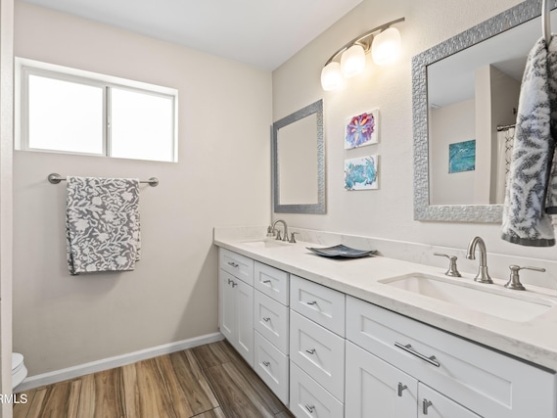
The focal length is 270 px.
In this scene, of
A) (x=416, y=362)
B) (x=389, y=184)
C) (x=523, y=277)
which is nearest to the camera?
(x=416, y=362)

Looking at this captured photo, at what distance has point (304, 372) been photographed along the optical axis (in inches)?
50.5

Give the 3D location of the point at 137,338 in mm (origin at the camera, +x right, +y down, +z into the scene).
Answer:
(-1065, 972, 1971)

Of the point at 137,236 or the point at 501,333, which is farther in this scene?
the point at 137,236

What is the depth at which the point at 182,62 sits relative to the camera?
215 cm

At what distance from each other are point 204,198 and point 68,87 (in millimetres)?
1225

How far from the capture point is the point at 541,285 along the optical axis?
1.00 m

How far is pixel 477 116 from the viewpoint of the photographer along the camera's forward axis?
118 centimetres

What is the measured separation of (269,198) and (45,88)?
1.86m

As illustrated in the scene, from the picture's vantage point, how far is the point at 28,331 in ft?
5.37

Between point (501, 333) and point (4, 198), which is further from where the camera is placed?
point (4, 198)

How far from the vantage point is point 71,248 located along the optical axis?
1.68 meters

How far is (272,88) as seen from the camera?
8.53ft

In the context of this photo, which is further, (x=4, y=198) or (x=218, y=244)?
(x=218, y=244)

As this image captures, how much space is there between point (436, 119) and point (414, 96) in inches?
7.1

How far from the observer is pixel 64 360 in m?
1.74

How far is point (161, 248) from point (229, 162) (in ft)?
3.01

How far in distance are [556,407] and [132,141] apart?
2489 mm

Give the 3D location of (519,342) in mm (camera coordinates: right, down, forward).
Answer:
(526, 292, 602)

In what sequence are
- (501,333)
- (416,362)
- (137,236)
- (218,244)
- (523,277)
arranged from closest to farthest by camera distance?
(501,333), (416,362), (523,277), (137,236), (218,244)

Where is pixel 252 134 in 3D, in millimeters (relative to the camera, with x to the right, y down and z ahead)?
(-252, -693, 2479)

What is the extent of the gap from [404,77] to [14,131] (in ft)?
7.74

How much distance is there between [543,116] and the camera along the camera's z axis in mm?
629
